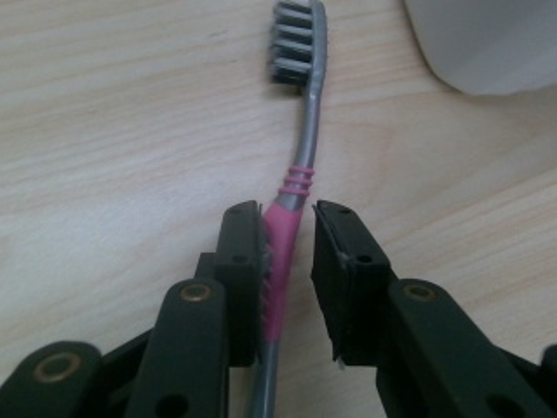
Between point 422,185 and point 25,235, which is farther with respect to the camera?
point 422,185

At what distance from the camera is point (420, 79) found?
0.440 feet

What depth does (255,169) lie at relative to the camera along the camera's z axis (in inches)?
4.77

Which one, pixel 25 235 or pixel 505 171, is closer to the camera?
pixel 25 235

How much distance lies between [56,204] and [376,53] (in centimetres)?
11.6

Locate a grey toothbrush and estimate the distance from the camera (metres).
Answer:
[300,148], 0.121 metres

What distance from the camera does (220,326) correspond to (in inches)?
2.40

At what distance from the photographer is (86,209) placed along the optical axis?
0.111 meters

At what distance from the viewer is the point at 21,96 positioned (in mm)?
112

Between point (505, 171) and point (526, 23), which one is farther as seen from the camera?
point (505, 171)

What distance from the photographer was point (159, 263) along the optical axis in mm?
113

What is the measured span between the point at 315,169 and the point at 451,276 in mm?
56

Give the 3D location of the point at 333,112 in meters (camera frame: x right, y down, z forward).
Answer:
(0.018, -0.032, 0.128)

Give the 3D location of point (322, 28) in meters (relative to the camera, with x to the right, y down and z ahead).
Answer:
(0.014, -0.058, 0.122)

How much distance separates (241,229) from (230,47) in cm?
7.0

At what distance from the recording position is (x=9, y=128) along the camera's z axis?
0.110m

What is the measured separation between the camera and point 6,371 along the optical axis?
102 millimetres

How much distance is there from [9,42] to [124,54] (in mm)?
36
